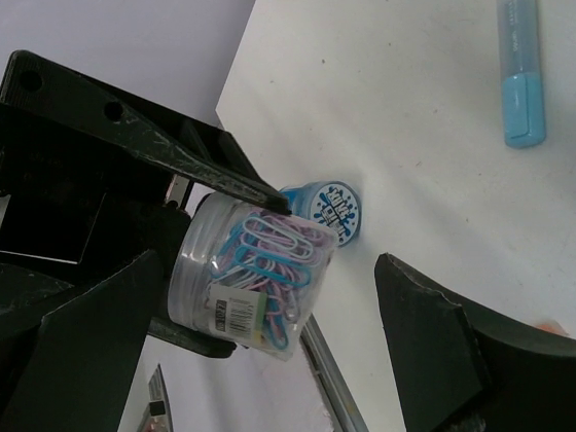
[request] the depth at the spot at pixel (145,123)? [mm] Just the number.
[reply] 163
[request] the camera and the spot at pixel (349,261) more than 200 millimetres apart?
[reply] Yep.
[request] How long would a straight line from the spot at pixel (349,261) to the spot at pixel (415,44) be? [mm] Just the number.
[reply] 210
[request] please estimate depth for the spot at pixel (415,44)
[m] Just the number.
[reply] 0.355
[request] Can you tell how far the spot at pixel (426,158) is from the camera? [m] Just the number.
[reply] 0.335
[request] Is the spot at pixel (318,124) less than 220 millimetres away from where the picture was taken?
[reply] Nope.
